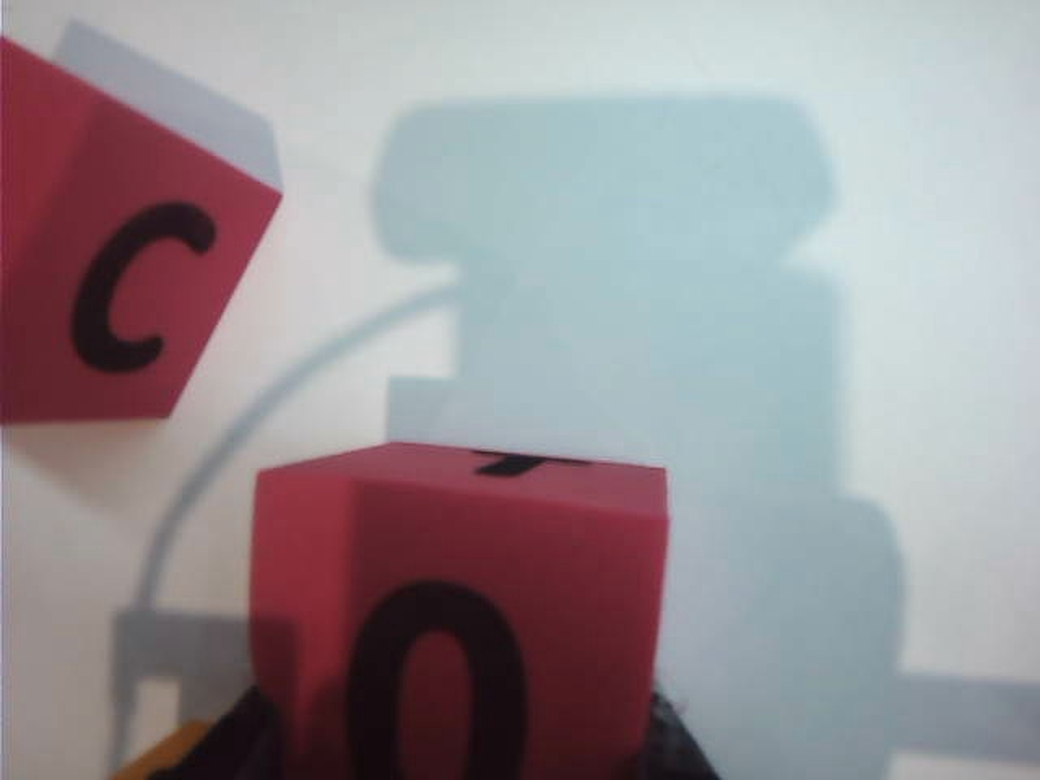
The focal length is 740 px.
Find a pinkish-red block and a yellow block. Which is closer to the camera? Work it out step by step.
Pinkish-red block: pixel (460, 600), depth ≈ 8.5 cm
Yellow block: pixel (164, 756), depth ≈ 13.1 cm
Depths: 8.5 < 13.1
Closer to the camera: pinkish-red block
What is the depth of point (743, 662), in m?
0.132
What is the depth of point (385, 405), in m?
0.143
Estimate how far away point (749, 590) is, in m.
0.132
